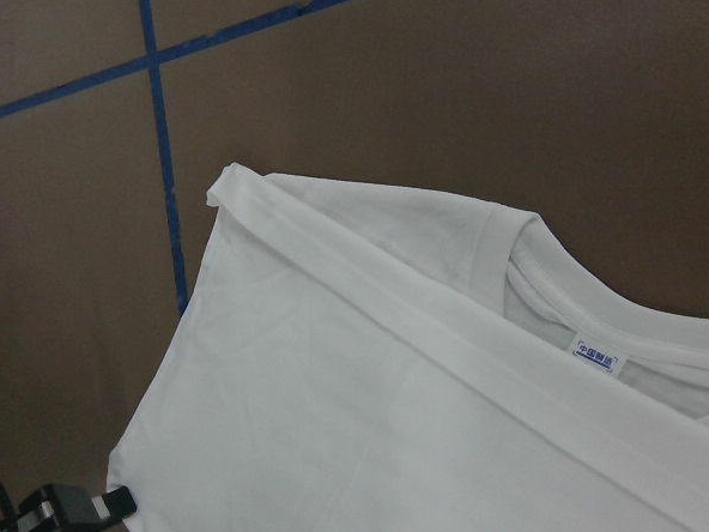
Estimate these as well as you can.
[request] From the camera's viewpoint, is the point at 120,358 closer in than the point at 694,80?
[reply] No
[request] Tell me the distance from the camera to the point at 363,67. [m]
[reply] 0.361 m
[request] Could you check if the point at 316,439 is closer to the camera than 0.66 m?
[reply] Yes
